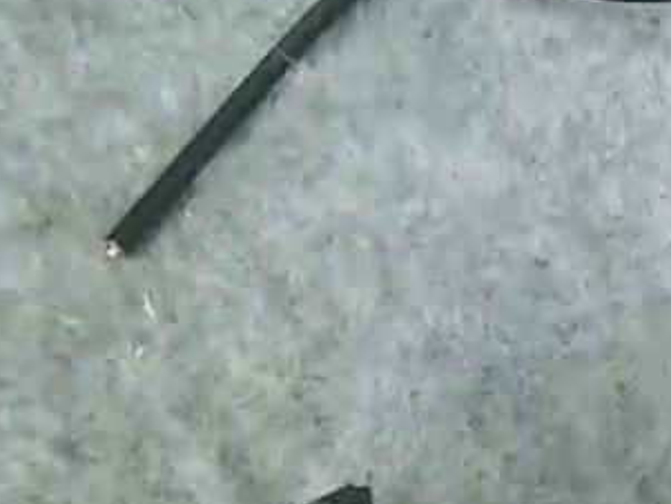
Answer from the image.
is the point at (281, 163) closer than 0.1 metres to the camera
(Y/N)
N
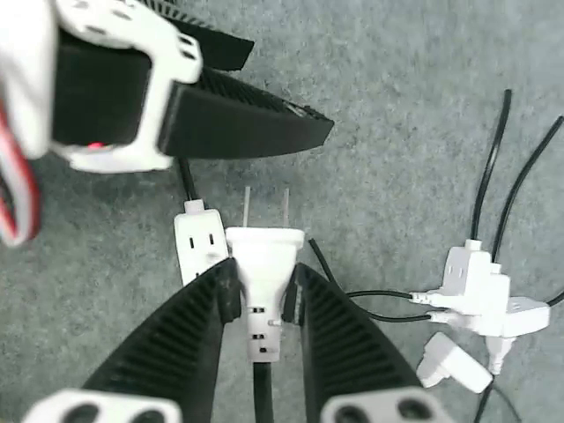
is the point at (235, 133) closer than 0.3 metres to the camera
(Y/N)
Y
